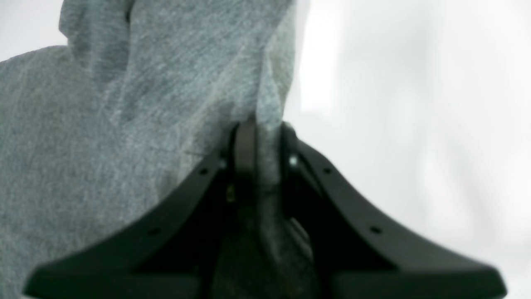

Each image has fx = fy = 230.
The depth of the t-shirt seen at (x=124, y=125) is 6 inches.
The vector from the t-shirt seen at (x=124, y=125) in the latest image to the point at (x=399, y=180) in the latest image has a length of 7 inches.
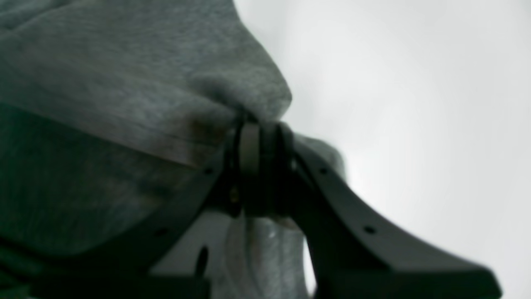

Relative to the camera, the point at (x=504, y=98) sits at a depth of 9 inches.
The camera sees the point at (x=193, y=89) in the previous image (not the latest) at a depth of 5 inches.
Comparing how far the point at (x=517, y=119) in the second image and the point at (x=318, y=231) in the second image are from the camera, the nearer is the point at (x=318, y=231) in the second image.
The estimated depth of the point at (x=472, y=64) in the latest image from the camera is 9 inches.
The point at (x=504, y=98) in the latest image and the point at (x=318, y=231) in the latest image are 11 inches apart.
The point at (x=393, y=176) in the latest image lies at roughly 9 inches from the camera.
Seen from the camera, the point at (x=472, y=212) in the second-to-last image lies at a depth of 5 inches.
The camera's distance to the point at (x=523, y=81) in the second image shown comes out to 9 inches.
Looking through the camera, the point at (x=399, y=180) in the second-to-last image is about 5 inches away.
